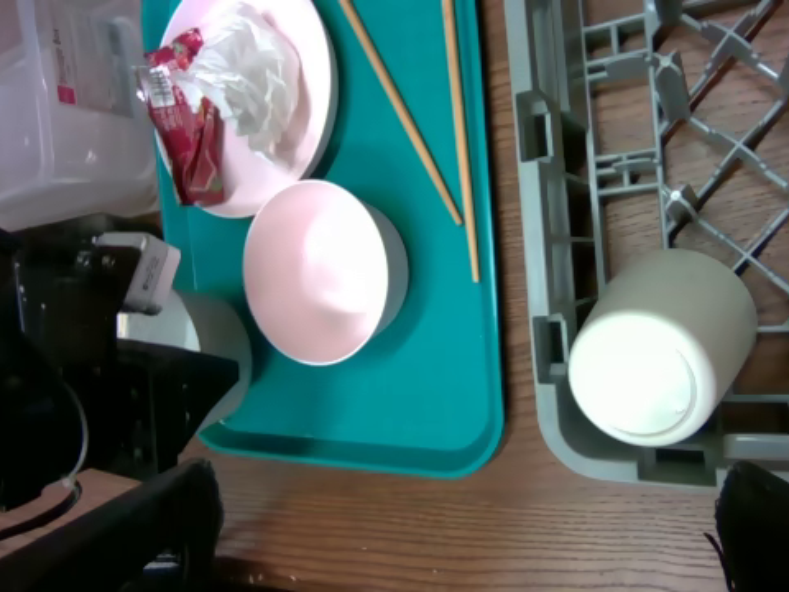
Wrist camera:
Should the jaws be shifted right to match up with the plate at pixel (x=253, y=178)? No.
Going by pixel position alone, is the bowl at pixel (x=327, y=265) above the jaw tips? Yes.
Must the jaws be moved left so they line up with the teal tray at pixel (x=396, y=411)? Yes.
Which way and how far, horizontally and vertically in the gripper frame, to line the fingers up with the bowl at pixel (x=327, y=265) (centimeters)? The in-plane displacement from the gripper axis to the bowl at pixel (x=327, y=265) amounts to 10.3 cm to the left and 7.1 cm down.
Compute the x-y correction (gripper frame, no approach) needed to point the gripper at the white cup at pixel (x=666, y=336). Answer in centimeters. To line the gripper up with the white cup at pixel (x=666, y=336) in its own frame, it should move 7.2 cm to the right and 2.4 cm down.
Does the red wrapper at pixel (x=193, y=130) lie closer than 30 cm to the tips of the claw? No.
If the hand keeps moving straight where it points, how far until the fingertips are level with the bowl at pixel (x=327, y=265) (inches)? Roughly 11.4 in ahead of the tips.
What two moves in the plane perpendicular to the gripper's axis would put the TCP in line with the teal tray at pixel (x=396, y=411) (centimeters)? Shift 5.2 cm to the left and 16.5 cm down.
